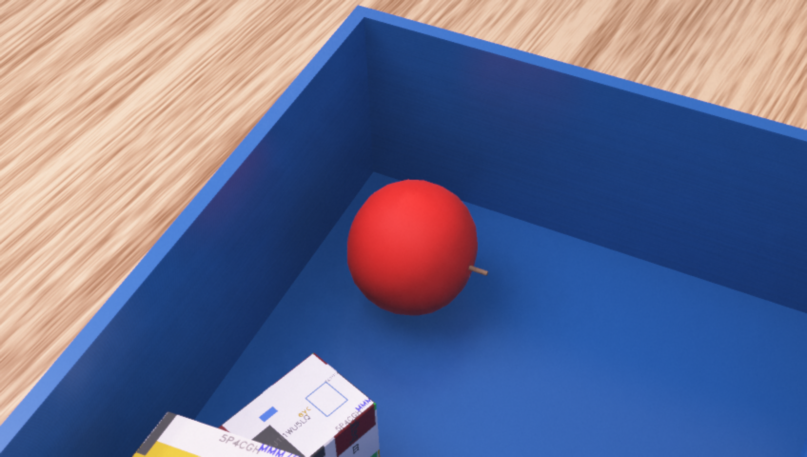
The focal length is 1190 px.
Work out how far the point at [591, 229] is from the camera's viewpoint.
A. 1405 mm
B. 2892 mm
C. 682 mm
Answer: C.
Depth of the point at [24, 375] from the viewer?
A. 298 mm
B. 2934 mm
C. 1369 mm
D. 639 mm
Answer: D.
Tell me if the point at [145, 244] is nearer to the camera than 1000 mm.
A. No
B. Yes
Answer: B.
What's the depth of the point at [612, 152] in this frame?
A. 635 mm
B. 1166 mm
Answer: A.
Does the point at [601, 397] lie beyond 330 mm of the camera?
A. No
B. Yes
Answer: B.
Can you tell how far the point at [391, 47] is from the camera?
A. 656 mm
B. 2221 mm
C. 1207 mm
Answer: A.
How far does the camera sit from the point at [429, 310]?
A. 630 mm
B. 298 mm
C. 1329 mm
D. 2806 mm
Answer: A.
